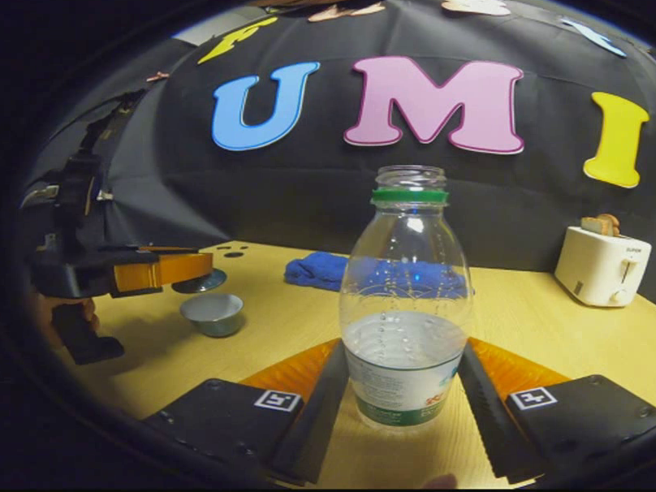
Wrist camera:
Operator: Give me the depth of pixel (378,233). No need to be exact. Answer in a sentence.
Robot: Pixel (378,233) appears at a camera distance of 11 cm.
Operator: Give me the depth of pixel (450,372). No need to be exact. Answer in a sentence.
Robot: Pixel (450,372) appears at a camera distance of 10 cm.
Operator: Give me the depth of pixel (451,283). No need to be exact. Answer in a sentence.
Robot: Pixel (451,283) appears at a camera distance of 10 cm.
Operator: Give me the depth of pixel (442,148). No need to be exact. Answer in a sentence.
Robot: Pixel (442,148) appears at a camera distance of 50 cm.
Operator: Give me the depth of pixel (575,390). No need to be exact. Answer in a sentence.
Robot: Pixel (575,390) appears at a camera distance of 4 cm.
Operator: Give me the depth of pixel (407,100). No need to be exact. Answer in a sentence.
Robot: Pixel (407,100) appears at a camera distance of 49 cm.
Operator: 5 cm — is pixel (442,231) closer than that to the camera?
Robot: No
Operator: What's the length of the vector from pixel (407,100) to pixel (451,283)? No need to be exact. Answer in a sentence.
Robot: The segment joining pixel (407,100) and pixel (451,283) has a length of 57 cm.
